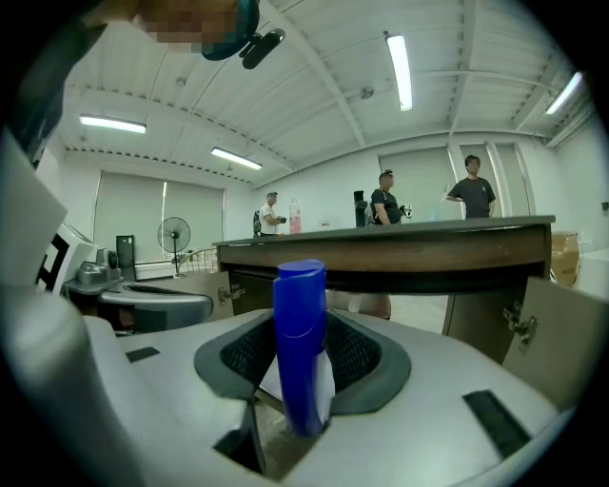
I'd like the distance from the camera to the blue bottle located at (300, 324).
A: 0.05 m
B: 0.03 m
C: 0.08 m
D: 0.02 m
Answer: C
How much extra distance from the camera does pixel (220, 178) have compared with pixel (343, 221)?
A: 0.12 m
B: 0.66 m
C: 0.38 m
D: 0.22 m
Answer: B
Depth estimate for pixel (284, 142), please.
A: 1.15 m
B: 2.62 m
C: 1.74 m
Answer: B
Estimate depth: pixel (430, 232).
A: 0.14 m
B: 0.05 m
C: 0.09 m
Answer: A
What's the distance to pixel (205, 209) from the camera position?
A: 0.78 m
B: 2.13 m
C: 3.53 m
D: 1.29 m
Answer: C
Tell me if pixel (248, 139) is farther away than pixel (293, 160).
A: Yes
B: No
Answer: B
need distance the blue bottle located at (300, 324) to pixel (248, 139)
A: 10.35 m
B: 1.82 m
C: 5.80 m
D: 3.25 m
Answer: D
